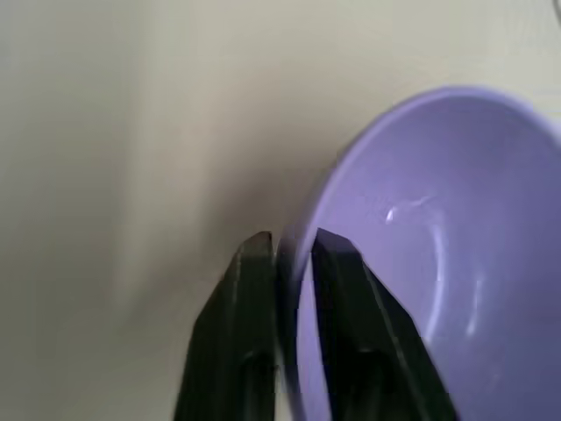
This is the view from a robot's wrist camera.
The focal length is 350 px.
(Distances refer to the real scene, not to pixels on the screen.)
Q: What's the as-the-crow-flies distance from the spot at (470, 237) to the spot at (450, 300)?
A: The direct distance between the spot at (470, 237) and the spot at (450, 300) works out to 1.1 in.
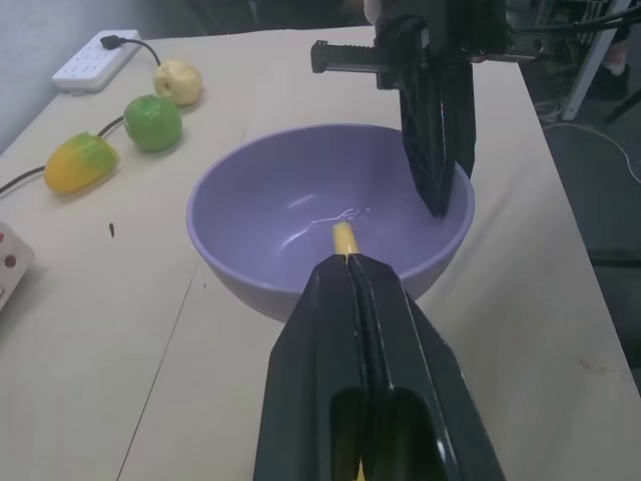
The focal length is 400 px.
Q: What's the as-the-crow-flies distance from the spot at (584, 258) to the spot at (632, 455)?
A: The direct distance between the spot at (584, 258) and the spot at (632, 455) works out to 6.2 in.
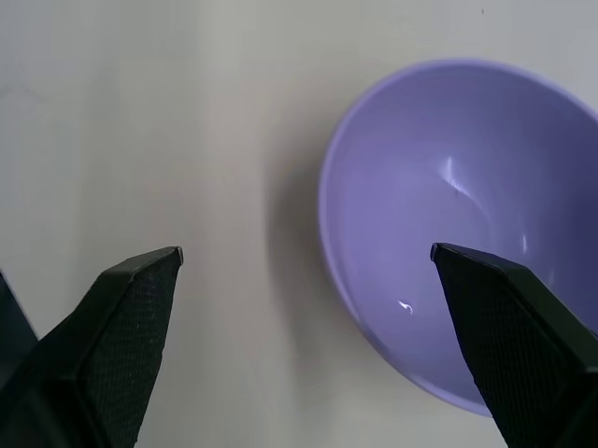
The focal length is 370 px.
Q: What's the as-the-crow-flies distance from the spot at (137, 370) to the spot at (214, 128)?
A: The direct distance between the spot at (137, 370) and the spot at (214, 128) works out to 5.3 in.
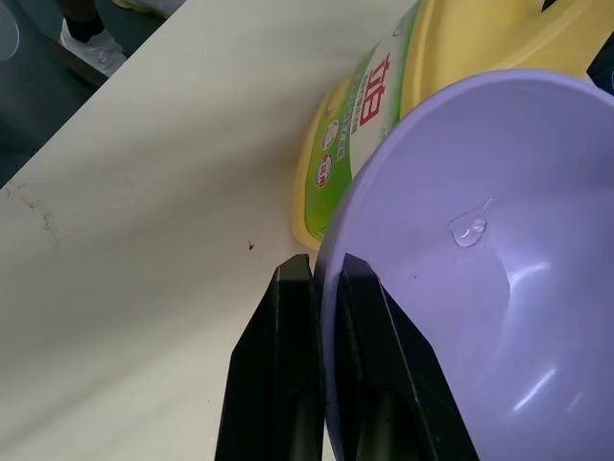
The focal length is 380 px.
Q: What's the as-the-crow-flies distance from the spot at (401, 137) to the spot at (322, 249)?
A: The direct distance between the spot at (401, 137) and the spot at (322, 249) works out to 1.2 in.
